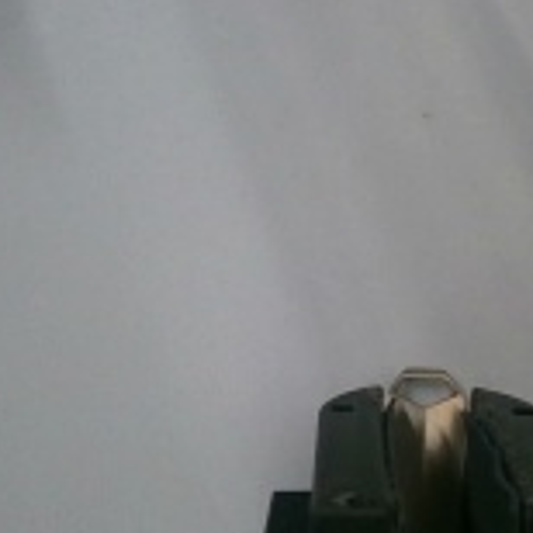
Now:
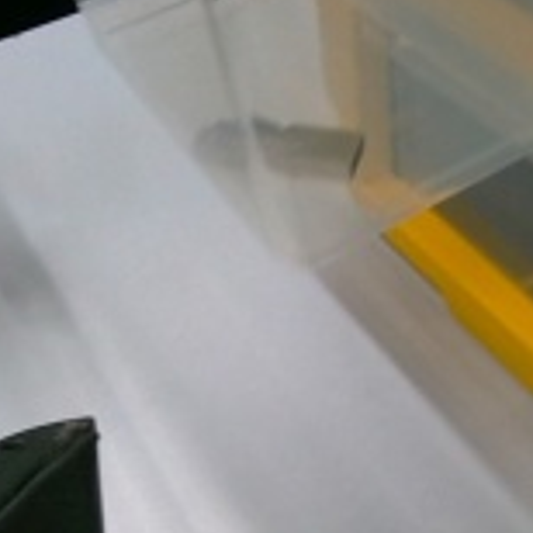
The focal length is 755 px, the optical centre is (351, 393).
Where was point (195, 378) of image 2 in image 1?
out of view
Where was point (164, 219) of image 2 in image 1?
out of view
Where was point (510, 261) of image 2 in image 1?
out of view
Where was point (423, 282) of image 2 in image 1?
out of view
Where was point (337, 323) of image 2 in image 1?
out of view
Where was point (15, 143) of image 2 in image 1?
out of view
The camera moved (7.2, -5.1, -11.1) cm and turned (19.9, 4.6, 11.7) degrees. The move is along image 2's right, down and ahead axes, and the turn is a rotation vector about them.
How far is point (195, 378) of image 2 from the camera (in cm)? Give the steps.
In image 1: out of view, so can't triangulate
Estimated depth ~ 29.2 cm
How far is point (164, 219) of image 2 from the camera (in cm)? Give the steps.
In image 1: out of view, so can't triangulate
Estimated depth ~ 35.0 cm
